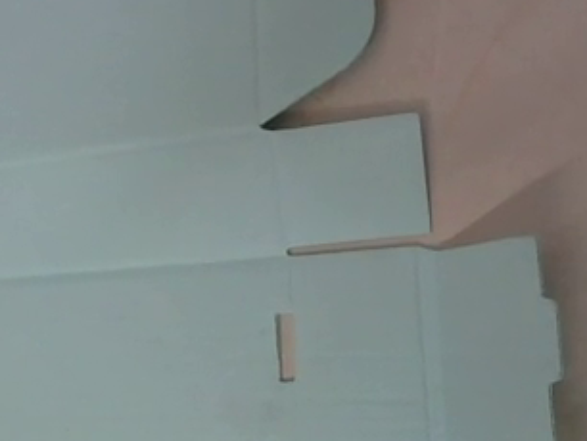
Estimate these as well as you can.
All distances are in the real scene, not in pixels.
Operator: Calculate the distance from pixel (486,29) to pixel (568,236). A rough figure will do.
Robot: 6cm
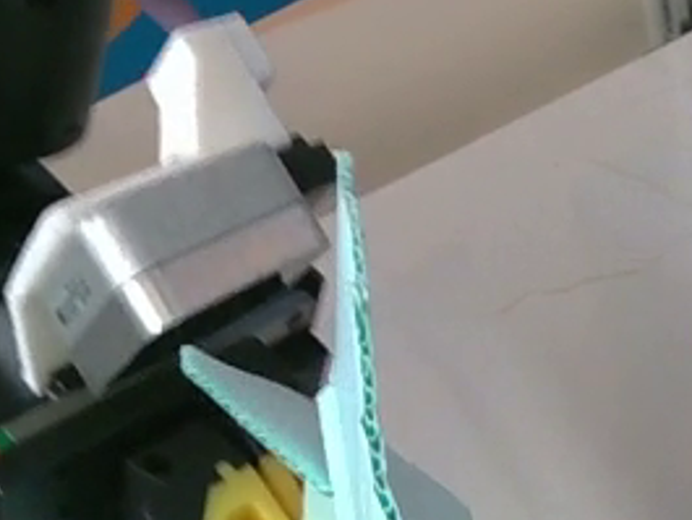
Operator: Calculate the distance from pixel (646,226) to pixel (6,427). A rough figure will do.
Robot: 48cm
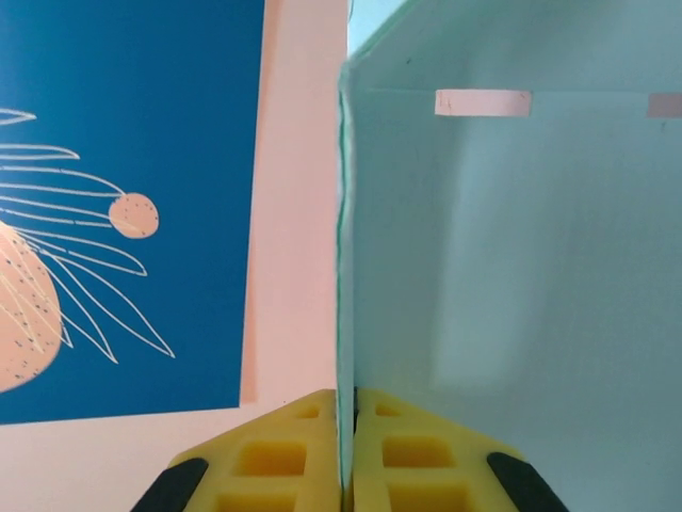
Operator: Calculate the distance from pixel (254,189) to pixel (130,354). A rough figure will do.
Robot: 18cm
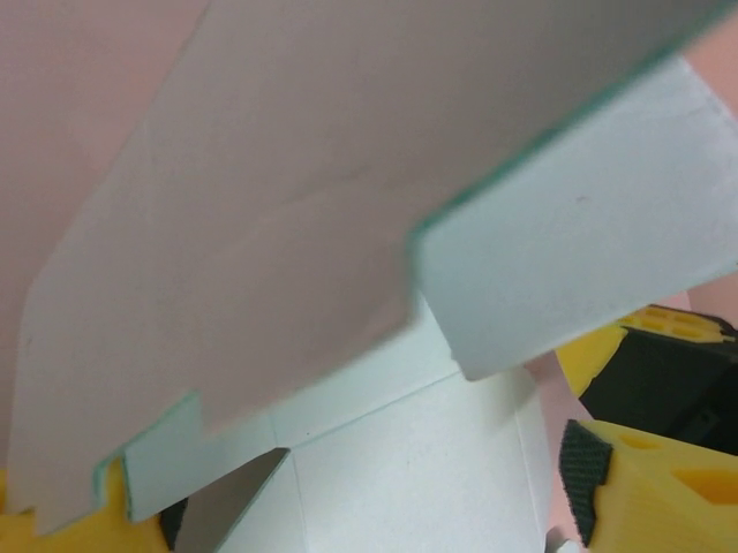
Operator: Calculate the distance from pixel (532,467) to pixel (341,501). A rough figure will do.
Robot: 13cm
